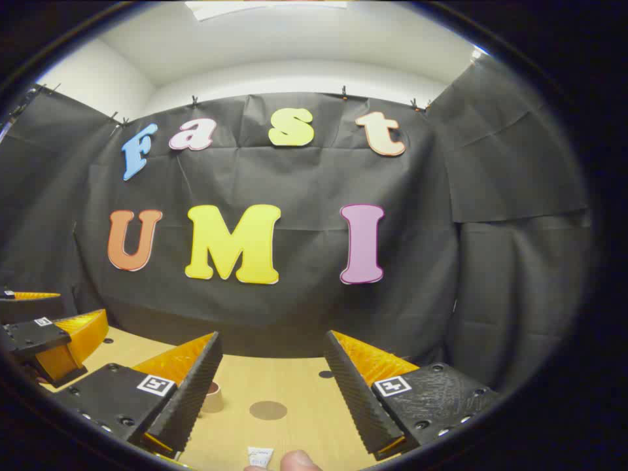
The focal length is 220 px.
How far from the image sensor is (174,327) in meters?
0.59

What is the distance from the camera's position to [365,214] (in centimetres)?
76.2

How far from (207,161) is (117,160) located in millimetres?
640

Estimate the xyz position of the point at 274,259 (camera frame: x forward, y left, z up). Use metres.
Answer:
(0.713, 0.135, -0.094)

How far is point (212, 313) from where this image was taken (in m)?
0.64

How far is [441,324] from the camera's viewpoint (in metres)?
0.68

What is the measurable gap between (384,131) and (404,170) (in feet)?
0.82

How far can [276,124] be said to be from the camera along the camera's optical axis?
2.713 feet

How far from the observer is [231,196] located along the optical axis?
2.463 ft

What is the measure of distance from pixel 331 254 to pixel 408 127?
0.80 meters

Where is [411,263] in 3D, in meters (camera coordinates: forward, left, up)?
(0.731, -0.373, -0.114)

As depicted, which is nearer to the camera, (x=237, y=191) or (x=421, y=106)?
(x=237, y=191)

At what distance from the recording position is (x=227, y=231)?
719mm

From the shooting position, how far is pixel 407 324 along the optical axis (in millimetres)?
683

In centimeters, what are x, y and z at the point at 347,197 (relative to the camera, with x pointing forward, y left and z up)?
(78.2, -12.8, 16.3)

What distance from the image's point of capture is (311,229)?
75.1 centimetres

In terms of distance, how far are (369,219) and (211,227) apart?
1.925 ft

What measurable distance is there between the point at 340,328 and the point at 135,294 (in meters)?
0.81

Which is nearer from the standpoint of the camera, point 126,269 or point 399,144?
point 126,269

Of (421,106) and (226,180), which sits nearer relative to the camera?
(226,180)

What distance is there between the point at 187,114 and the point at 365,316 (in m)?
1.36
